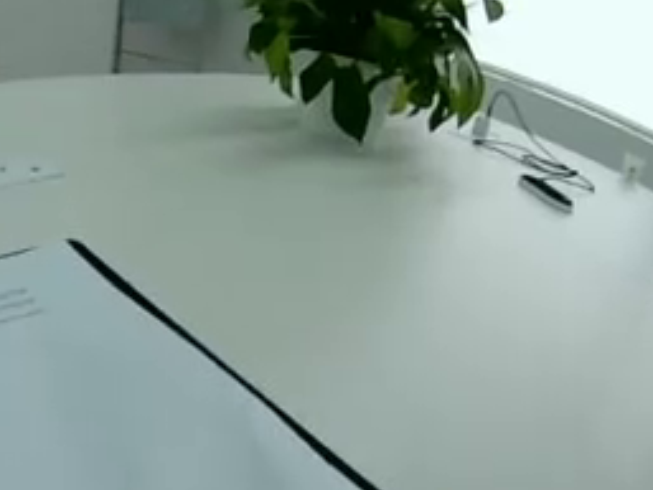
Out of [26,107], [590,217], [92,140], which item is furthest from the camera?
[590,217]

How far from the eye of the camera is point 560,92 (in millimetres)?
2081

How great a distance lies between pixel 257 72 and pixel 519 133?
1.71 m

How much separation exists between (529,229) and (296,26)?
1.331 feet

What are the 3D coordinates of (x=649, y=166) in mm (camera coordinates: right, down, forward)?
(1330, -361, 1885)

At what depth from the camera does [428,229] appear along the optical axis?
0.53 metres

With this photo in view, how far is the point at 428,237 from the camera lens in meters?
0.50

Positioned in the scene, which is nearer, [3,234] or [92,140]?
[3,234]

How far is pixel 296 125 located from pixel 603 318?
55.3cm

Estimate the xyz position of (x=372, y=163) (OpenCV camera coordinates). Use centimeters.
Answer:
(6.3, -10.9, 71.2)

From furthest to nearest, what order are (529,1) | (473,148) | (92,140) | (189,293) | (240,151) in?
(529,1) → (473,148) → (240,151) → (92,140) → (189,293)

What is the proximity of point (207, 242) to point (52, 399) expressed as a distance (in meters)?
0.20

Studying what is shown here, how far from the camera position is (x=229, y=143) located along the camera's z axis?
0.66 meters

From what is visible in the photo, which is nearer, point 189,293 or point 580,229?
point 189,293

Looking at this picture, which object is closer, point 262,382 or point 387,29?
point 262,382

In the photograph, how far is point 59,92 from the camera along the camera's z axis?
83.7 cm

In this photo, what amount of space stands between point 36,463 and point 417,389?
196 millimetres

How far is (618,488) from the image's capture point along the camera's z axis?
0.791 ft

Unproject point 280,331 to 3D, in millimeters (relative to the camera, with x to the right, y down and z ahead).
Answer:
(-26, 49, 301)

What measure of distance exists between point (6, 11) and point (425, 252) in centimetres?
260.2

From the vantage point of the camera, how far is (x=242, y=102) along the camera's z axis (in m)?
0.96

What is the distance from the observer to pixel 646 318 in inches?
18.78

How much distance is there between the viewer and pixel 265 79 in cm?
132.5
